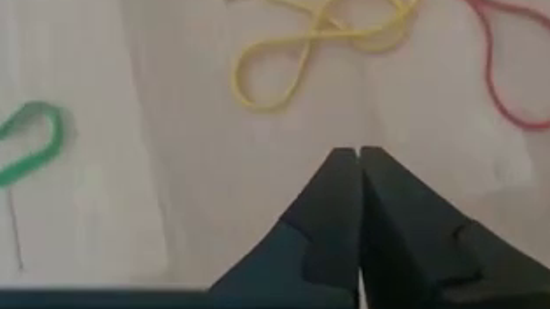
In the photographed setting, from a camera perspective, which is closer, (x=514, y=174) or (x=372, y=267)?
(x=372, y=267)

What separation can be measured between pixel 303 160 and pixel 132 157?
7.2cm

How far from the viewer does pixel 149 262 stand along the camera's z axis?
0.233m

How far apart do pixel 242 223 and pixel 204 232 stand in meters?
0.016

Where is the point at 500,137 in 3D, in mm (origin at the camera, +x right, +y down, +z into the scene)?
(81, -6, 202)

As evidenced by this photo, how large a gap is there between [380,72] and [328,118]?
26 millimetres

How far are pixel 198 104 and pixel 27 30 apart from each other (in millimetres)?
90

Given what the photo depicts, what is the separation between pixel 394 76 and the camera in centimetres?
21.2

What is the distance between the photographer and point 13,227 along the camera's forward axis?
25.0 cm

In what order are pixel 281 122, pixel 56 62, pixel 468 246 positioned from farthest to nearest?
1. pixel 56 62
2. pixel 281 122
3. pixel 468 246

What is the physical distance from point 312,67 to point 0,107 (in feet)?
0.462

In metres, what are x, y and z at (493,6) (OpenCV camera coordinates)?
(0.081, -0.055, 0.204)

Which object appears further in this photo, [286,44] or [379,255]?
[286,44]

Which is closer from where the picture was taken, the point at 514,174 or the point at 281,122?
the point at 514,174

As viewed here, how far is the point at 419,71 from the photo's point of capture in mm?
210

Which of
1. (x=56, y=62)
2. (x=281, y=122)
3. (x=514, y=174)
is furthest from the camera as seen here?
(x=56, y=62)

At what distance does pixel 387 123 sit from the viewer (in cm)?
21.2

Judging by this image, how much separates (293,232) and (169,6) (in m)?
0.184

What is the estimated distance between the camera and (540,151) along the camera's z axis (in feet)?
0.651

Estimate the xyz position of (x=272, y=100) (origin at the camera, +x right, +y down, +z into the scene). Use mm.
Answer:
(-1, -21, 223)

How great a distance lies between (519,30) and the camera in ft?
0.660

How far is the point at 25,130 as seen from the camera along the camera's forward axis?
25.0cm

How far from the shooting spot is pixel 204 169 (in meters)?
0.229
